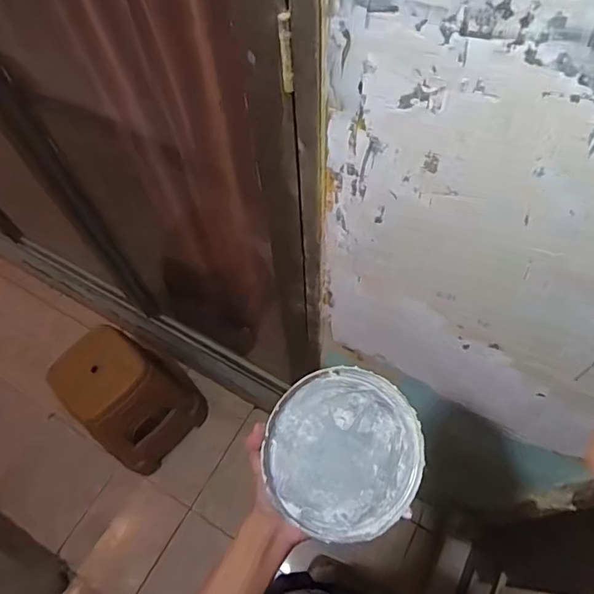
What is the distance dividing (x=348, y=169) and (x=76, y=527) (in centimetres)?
179.7

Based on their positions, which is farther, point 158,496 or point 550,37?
point 158,496

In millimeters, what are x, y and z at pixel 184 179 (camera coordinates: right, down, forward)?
(-344, -360, 1450)

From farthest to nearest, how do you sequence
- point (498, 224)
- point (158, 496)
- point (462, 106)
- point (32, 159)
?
point (158, 496) → point (32, 159) → point (498, 224) → point (462, 106)

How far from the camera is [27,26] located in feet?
3.173

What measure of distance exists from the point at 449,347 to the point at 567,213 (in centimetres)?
41.7

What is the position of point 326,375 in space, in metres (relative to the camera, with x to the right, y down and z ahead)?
(0.028, 0.075, 0.455)

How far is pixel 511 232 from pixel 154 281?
147.0 centimetres

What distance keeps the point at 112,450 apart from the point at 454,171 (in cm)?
161.9

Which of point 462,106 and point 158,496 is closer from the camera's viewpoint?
point 462,106

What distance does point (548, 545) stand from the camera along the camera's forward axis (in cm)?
123.8

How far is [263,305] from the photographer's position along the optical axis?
2.082 metres

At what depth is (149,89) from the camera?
1.137 meters

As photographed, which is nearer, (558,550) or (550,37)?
(550,37)

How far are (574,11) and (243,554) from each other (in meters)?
0.518

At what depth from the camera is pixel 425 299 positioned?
0.706m

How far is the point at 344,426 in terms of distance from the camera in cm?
45.0

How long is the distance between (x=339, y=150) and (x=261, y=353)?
1698 mm

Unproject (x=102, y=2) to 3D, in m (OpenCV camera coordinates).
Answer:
(-0.398, -0.605, 0.969)

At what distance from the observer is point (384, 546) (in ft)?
5.560

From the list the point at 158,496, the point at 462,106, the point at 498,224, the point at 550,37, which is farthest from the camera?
the point at 158,496

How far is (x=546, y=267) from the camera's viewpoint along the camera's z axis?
20.54 inches

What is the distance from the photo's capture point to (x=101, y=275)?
1.719 m
